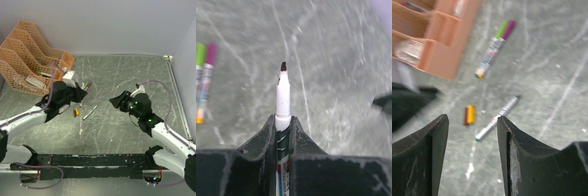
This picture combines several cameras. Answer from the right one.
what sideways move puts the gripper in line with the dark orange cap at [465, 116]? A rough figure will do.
Left by 3 centimetres.
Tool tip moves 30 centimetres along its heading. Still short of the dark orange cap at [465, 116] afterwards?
No.
